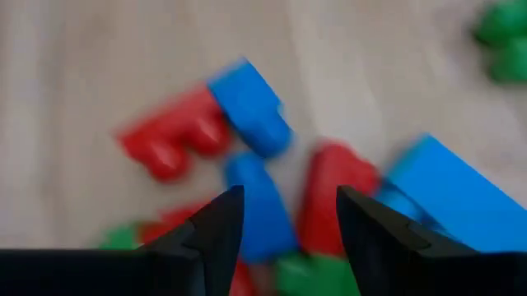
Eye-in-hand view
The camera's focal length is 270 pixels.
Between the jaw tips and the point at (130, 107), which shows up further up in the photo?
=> In the photo, the point at (130, 107) appears further up.
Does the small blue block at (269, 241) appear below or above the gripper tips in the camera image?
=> In the camera image, the small blue block at (269, 241) is below the gripper tips.
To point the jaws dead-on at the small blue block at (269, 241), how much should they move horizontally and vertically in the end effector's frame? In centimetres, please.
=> 1 centimetre to the left, then 4 centimetres down.
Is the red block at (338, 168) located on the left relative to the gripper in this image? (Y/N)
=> N.
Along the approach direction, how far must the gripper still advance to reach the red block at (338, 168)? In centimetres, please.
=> 4 centimetres.
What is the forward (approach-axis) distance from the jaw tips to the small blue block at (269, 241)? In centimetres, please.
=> 2 centimetres.
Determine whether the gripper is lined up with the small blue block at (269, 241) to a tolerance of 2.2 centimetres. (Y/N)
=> N.
